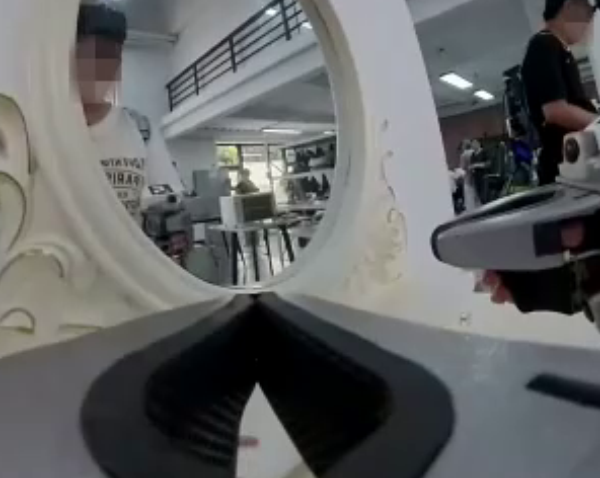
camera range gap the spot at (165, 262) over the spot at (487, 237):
0.094 meters
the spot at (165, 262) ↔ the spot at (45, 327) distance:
0.120 meters
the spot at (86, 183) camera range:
0.215 meters
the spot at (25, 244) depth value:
0.190 meters
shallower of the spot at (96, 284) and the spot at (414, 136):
the spot at (96, 284)
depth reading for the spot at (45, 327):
0.208 meters
